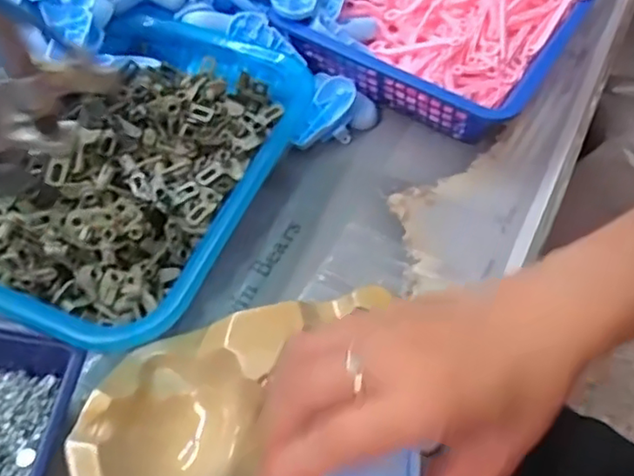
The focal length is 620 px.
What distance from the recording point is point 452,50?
47.8cm

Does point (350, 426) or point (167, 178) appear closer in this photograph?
point (350, 426)

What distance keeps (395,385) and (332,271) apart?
189 mm

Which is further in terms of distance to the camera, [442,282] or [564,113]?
[564,113]

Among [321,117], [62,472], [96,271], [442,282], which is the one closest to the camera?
[62,472]

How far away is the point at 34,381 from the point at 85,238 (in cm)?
8.4

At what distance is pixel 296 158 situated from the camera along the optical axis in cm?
48.0

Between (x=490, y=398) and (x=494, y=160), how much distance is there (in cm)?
28.0

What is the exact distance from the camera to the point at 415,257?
1.429 feet

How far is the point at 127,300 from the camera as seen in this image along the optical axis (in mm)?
372

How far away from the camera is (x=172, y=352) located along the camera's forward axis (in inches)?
14.01

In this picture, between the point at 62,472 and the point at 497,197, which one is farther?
the point at 497,197

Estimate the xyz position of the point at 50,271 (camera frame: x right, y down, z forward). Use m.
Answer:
(-0.159, 0.019, 0.371)

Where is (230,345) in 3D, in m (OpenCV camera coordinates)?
(-0.046, 0.057, 0.335)

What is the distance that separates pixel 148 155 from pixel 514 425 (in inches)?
11.10

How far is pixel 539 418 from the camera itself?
0.262 meters

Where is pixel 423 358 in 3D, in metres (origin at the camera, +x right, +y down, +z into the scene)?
(0.042, 0.047, 0.247)

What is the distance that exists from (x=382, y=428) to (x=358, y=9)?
1.313ft

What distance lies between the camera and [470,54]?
49.8 centimetres

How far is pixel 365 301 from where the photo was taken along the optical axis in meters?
0.353

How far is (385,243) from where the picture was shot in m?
0.439

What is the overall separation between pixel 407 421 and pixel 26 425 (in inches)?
8.64

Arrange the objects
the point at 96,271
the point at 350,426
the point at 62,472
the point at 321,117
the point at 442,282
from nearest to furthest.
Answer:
the point at 350,426, the point at 62,472, the point at 96,271, the point at 442,282, the point at 321,117
